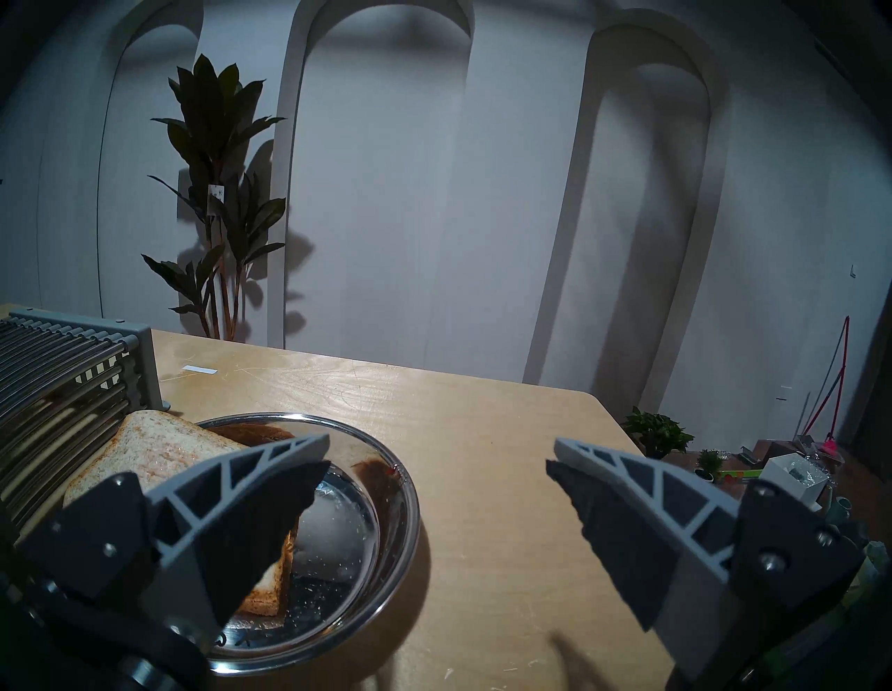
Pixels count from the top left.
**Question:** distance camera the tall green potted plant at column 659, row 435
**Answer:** I'd say 149.5 cm.

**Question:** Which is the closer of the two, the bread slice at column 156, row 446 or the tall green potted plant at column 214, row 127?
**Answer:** The bread slice is in front.

